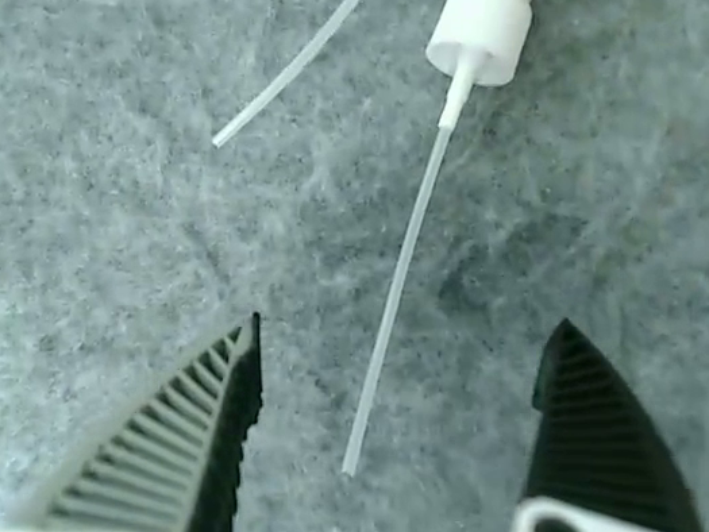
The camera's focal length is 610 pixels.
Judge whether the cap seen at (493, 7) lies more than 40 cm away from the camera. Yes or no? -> No
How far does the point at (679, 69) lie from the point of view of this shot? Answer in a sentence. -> As far as I can tell, the point at (679, 69) is 15.7 cm from the camera.
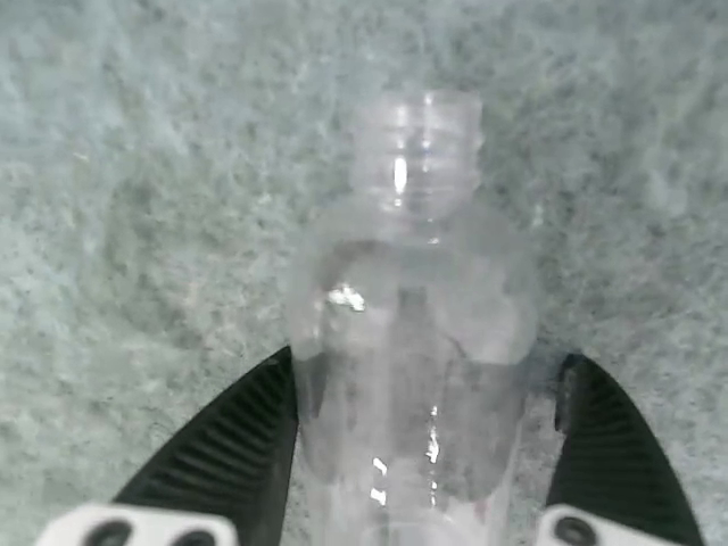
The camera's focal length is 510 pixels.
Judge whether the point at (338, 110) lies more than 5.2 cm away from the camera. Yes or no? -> Yes
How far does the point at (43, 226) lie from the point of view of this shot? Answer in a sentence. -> As far as I can tell, the point at (43, 226) is 11.6 cm from the camera.
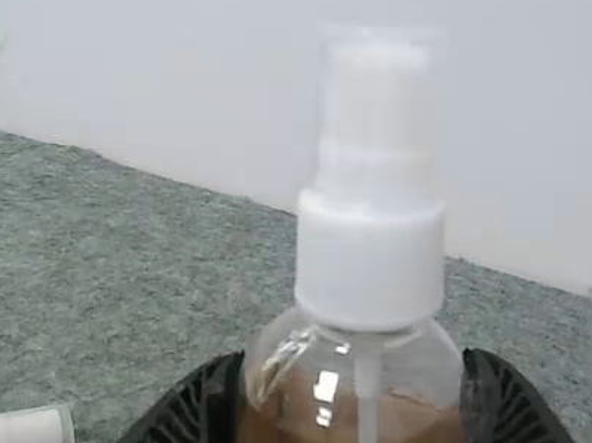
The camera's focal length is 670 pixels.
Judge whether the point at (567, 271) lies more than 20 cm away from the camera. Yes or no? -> Yes
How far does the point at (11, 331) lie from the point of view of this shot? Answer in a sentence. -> As far as I can tell, the point at (11, 331) is 26.4 cm from the camera.
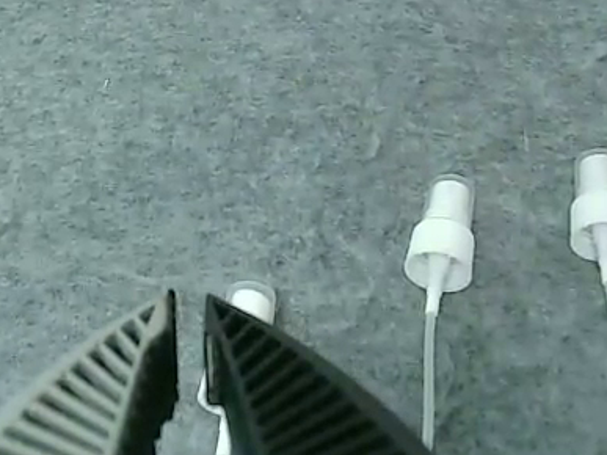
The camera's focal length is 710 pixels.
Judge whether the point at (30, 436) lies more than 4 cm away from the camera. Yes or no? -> Yes
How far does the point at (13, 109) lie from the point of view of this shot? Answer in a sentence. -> As far as I can tell, the point at (13, 109) is 35.7 cm from the camera.
